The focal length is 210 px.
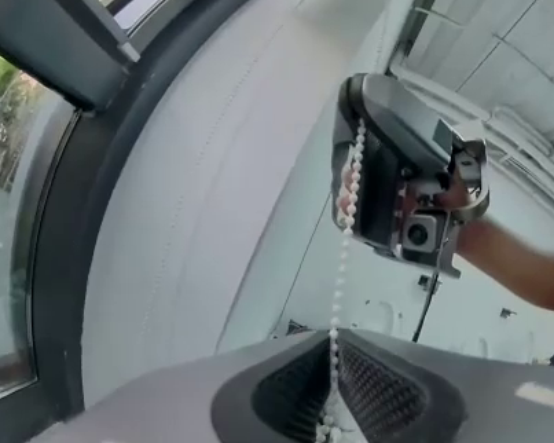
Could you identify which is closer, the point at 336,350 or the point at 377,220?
the point at 336,350

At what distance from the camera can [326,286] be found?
1.598m

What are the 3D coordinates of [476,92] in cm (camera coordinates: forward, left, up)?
(122.6, -181.0, 131.6)

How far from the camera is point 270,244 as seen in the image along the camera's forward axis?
0.253 metres

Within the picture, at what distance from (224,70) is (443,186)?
30.3 cm

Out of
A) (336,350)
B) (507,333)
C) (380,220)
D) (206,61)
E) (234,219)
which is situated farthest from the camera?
(507,333)

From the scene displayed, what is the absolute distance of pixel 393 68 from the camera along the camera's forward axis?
1.333 metres

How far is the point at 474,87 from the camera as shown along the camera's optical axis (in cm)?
119.0

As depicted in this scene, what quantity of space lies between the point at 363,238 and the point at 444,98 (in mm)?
2053

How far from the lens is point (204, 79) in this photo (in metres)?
0.265

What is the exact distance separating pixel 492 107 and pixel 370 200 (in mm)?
2550

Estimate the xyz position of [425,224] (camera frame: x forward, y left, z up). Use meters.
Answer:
(0.130, -0.111, -0.002)

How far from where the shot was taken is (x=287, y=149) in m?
0.223

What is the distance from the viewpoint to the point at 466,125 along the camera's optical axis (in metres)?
0.127

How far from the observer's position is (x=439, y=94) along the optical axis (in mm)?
1269

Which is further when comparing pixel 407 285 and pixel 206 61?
pixel 407 285

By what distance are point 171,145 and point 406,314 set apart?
6.680 feet
